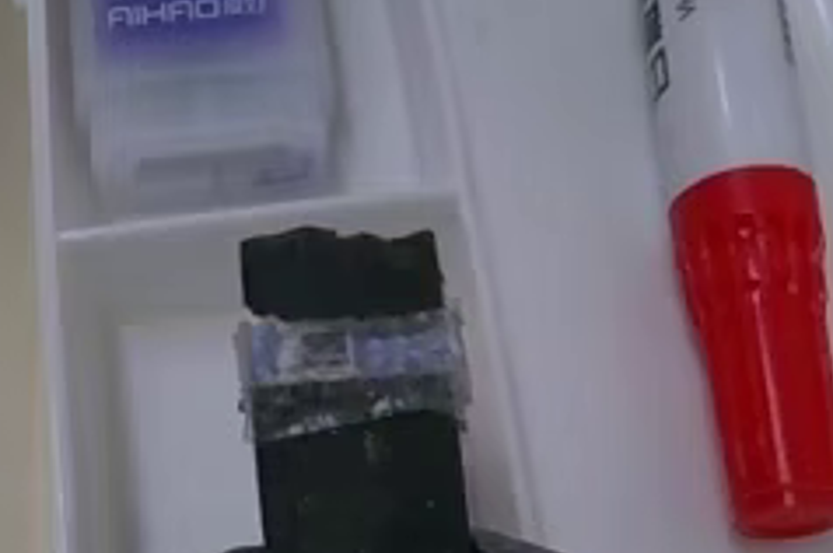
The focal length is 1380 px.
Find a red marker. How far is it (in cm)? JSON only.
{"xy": [722, 78], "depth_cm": 14.6}
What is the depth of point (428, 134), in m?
0.16
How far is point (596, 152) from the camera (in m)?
0.16
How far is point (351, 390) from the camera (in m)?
0.10
